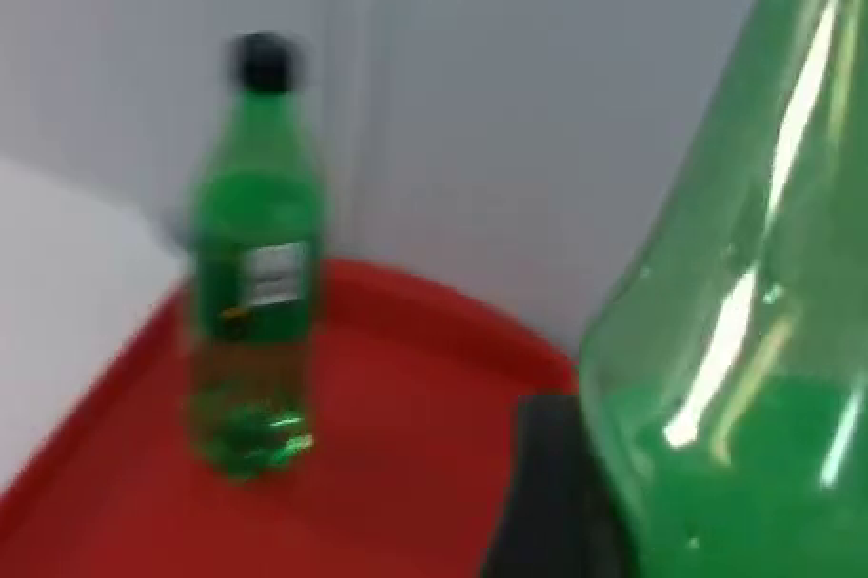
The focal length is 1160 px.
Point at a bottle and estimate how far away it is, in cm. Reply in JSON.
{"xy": [259, 196], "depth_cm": 51.3}
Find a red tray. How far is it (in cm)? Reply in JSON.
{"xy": [423, 373], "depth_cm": 68.5}
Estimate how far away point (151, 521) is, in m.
0.566
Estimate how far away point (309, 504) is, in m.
0.589
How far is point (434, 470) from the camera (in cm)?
62.0
